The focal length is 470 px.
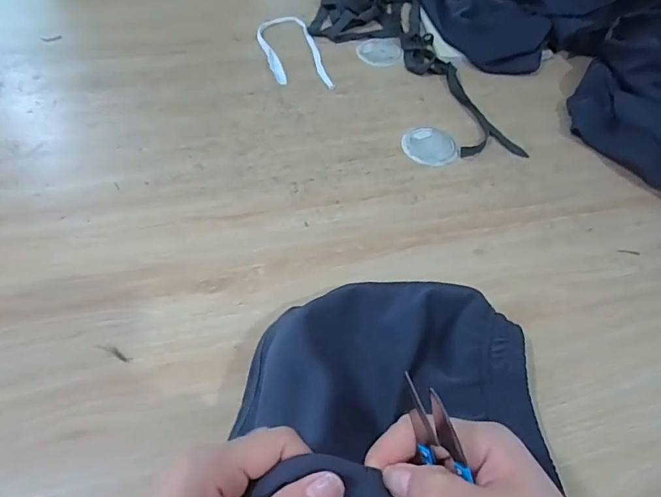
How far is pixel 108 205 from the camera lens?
19.07 inches

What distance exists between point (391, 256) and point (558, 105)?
35.6cm

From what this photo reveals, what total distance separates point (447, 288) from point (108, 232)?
33.1 cm

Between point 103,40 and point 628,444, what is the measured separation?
75.8cm

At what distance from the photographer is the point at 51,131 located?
0.546m

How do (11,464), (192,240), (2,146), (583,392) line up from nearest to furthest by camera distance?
(11,464)
(583,392)
(192,240)
(2,146)

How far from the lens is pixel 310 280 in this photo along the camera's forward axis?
44.5 centimetres

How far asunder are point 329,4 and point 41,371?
24.60 inches

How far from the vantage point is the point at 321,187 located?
515 mm

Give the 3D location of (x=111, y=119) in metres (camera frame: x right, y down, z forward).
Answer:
(-0.264, -0.155, 0.564)

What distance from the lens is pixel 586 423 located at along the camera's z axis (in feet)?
1.263

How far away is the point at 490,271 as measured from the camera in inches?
18.42

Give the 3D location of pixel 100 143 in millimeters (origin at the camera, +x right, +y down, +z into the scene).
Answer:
(-265, -121, 539)

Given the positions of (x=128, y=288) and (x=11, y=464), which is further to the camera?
(x=128, y=288)

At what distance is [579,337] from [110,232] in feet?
1.503

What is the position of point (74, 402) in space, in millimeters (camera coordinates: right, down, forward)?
(-201, 121, 368)

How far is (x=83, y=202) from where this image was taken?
1.589 feet

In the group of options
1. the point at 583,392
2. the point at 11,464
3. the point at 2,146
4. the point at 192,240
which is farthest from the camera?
the point at 2,146

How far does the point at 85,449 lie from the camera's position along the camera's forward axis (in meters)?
0.350

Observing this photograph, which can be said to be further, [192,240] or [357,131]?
[357,131]

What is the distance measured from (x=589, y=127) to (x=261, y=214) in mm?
420

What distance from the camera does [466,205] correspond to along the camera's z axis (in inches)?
20.53

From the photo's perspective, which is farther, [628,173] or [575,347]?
[628,173]
